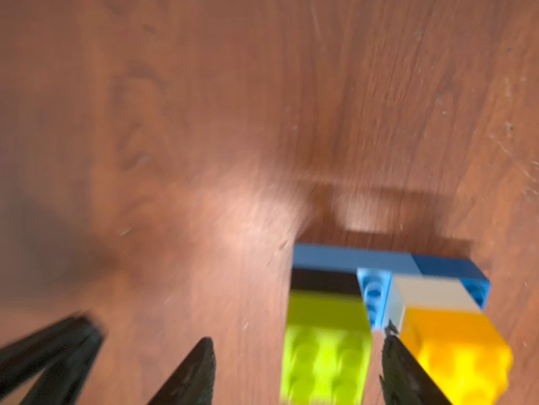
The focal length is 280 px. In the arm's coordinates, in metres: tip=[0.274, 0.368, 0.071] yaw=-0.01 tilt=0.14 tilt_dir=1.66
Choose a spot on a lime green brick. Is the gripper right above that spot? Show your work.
Lime green brick: at (327, 335)
Where the gripper would land: (308, 357)
Error right in the image ~ 0.006 m
Error up in the image ~ 0.008 m
Image right, in the arm's axes = (cos(yaw), sin(yaw)) = (cos(-0.01), sin(-0.01)) = (1.000, -0.010)
Image up, in the arm's axes = (-sin(yaw), cos(yaw)) = (0.010, 1.000)
Move = error right * image right + error up * image up = 0.006 * (1.000, -0.010) + 0.008 * (0.010, 1.000) = (0.006, 0.008) m
Goal = tip + move = (0.274, 0.368) + (0.006, 0.008) = (0.280, 0.376) m
Length of the move = sqrt(0.006**2 + 0.008**2) = 0.010 m
Lined up (within 0.02 m)? 0.010 < 0.02, so yes
